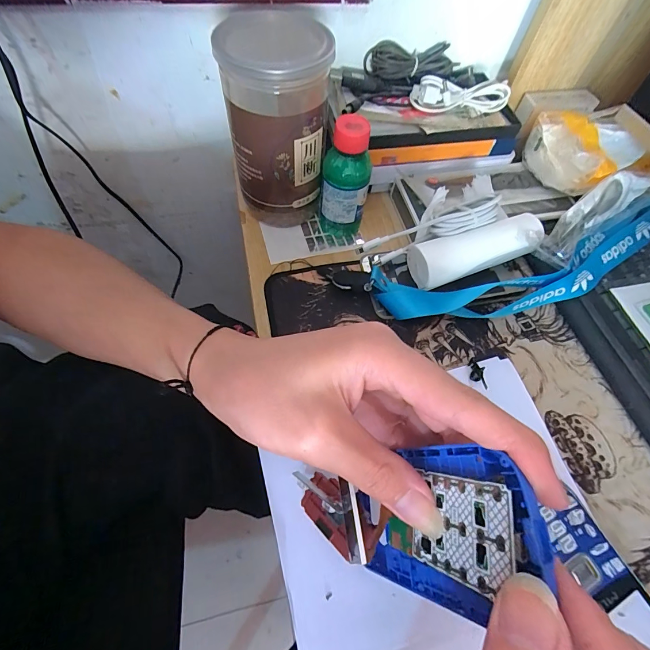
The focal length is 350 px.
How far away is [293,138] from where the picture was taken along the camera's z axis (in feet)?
0.853

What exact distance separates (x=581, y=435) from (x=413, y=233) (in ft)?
0.679

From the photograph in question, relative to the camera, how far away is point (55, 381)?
376 mm

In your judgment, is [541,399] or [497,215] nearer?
[541,399]

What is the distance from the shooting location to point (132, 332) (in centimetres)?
20.8

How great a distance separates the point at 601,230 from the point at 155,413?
19.52 inches

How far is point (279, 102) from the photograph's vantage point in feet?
0.777

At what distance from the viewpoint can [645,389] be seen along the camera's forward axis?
269 mm

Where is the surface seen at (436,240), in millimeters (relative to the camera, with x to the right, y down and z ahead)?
(98, -74, 305)

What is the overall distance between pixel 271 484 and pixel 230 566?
0.807 meters

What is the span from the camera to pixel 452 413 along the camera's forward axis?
132mm

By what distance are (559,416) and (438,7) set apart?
37.9 cm

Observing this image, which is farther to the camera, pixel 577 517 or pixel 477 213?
pixel 477 213

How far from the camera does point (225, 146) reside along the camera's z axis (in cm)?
39.8

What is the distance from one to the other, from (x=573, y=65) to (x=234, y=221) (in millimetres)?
422

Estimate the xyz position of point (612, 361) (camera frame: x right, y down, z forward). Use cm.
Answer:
(23.5, 3.0, 28.5)

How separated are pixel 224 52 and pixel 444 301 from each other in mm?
238

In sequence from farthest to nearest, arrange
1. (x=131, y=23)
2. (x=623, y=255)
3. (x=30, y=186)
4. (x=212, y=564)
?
(x=212, y=564), (x=30, y=186), (x=623, y=255), (x=131, y=23)

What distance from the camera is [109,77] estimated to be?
0.327 m

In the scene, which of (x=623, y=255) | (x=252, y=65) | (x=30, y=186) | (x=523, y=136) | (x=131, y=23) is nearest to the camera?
(x=252, y=65)

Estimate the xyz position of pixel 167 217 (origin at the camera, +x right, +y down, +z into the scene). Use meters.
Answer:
(-0.213, -0.145, 0.470)

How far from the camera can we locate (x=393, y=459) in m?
0.155
